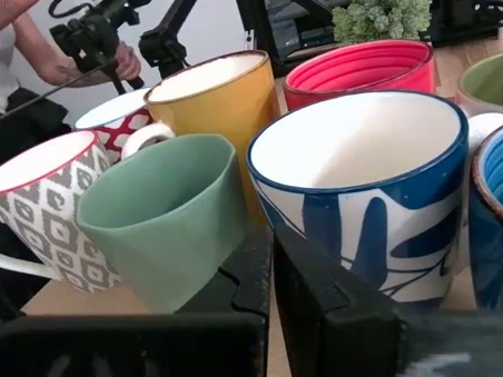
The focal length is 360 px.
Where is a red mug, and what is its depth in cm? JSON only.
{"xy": [391, 63], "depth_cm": 23.7}
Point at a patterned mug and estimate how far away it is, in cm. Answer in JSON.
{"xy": [35, 187], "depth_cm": 21.7}
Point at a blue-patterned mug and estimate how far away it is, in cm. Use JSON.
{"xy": [356, 160], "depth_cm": 18.2}
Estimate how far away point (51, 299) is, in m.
0.284
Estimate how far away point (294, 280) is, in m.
0.077
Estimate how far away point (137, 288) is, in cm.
18.1
